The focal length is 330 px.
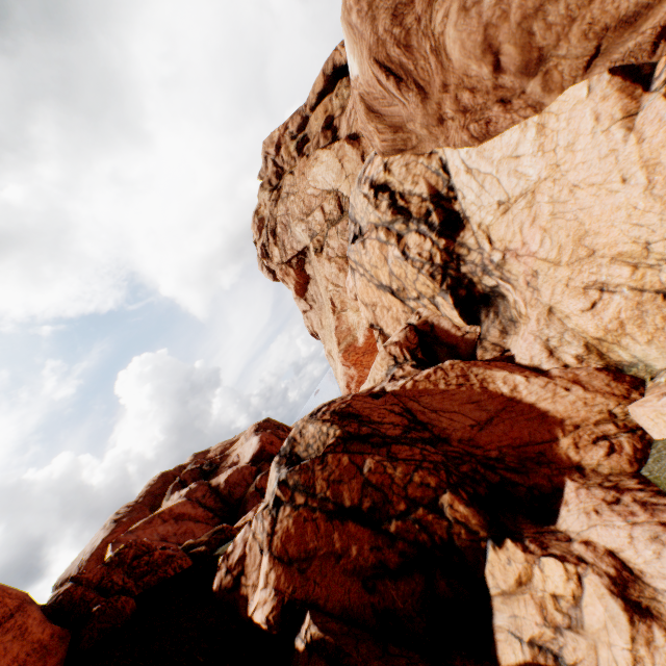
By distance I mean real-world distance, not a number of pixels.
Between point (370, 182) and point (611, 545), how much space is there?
47.3 feet

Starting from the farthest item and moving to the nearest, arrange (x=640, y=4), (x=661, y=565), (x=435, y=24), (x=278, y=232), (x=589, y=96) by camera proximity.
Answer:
(x=278, y=232) → (x=435, y=24) → (x=589, y=96) → (x=640, y=4) → (x=661, y=565)

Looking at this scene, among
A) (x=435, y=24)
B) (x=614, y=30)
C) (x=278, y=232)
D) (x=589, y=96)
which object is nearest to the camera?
(x=614, y=30)

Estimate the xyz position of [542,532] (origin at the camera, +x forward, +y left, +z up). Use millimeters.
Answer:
(5930, -3734, -3549)

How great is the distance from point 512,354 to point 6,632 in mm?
14216

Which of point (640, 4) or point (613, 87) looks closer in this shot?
point (640, 4)

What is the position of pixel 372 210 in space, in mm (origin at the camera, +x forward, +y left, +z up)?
(14859, -1741, 5456)

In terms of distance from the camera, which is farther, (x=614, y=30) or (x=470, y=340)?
(x=470, y=340)

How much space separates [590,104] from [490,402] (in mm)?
7620

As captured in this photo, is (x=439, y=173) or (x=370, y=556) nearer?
(x=370, y=556)

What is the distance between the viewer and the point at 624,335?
24.5ft

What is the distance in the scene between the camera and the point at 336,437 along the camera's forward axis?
8.74 m

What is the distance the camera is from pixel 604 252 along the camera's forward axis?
784 centimetres

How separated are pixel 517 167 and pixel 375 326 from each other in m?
10.1

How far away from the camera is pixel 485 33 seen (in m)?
8.73

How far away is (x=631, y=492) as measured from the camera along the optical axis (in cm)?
544

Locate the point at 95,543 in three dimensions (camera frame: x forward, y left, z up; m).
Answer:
(43.19, 30.84, -27.33)

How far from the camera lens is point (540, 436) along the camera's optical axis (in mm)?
7309

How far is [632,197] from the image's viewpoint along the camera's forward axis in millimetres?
7141

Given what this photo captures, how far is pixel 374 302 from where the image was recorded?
17.6 m

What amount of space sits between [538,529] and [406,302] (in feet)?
33.7

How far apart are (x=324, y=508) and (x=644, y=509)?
5.71 meters

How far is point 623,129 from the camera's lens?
732 cm
